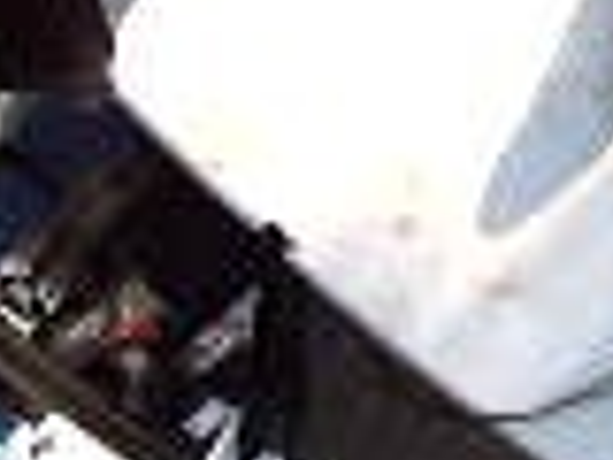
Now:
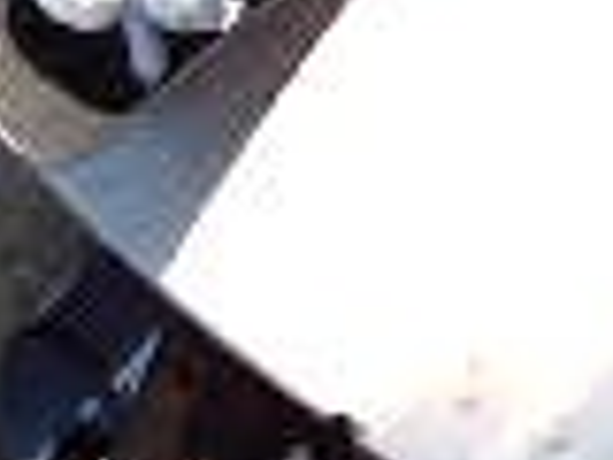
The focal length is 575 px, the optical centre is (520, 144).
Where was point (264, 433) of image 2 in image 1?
[209, 257]
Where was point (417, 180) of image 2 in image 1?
out of view
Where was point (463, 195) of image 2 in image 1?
out of view
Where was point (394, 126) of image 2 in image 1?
out of view
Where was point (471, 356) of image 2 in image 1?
[409, 170]
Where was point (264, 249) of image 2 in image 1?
[199, 34]
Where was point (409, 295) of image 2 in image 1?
[346, 94]
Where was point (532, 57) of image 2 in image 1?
out of view
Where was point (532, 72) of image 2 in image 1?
out of view
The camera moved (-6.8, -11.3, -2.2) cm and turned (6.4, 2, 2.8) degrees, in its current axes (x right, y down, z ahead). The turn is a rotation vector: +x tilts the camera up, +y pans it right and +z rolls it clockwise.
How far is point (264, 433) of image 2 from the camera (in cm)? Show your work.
Match in image 1: (209, 257)
Lens distortion: too large to triangulate
Depth ~ 64.1 cm
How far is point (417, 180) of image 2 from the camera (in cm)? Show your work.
Match in image 1: out of view, so can't triangulate
Depth ~ 47.2 cm
